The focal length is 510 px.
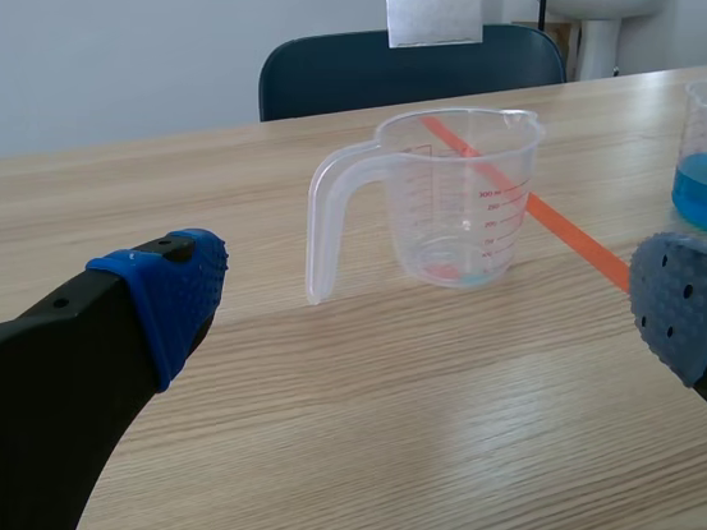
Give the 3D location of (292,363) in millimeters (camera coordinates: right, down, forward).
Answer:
(-30, 49, 252)

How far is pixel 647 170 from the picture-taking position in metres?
0.415

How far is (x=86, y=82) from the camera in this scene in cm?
92.2

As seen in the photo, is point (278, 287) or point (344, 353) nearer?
point (344, 353)

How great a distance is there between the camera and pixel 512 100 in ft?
2.073

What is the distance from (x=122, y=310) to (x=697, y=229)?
36.7 cm

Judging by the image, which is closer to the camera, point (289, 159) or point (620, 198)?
point (620, 198)

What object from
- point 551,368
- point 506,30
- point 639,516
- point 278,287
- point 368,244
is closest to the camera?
point 639,516

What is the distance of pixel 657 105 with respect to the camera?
57.2cm

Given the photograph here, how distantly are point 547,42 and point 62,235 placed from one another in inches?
25.70

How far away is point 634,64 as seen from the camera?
2217 mm

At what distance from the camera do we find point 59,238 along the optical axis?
1.296 feet

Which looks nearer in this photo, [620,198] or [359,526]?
[359,526]

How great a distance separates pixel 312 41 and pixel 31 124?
567mm

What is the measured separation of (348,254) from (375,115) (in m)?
0.329

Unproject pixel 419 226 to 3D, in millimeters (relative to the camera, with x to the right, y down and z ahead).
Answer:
(36, -21, 271)

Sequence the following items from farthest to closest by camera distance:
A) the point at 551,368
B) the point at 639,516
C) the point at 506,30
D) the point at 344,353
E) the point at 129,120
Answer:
1. the point at 129,120
2. the point at 506,30
3. the point at 344,353
4. the point at 551,368
5. the point at 639,516

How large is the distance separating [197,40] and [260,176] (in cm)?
64.1

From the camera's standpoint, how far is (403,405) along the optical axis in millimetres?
223

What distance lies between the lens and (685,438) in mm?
193

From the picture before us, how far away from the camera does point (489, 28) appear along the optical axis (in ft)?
2.329

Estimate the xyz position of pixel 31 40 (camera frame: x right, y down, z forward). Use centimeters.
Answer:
(-53.9, -37.7, 86.0)

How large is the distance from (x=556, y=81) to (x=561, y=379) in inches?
23.29
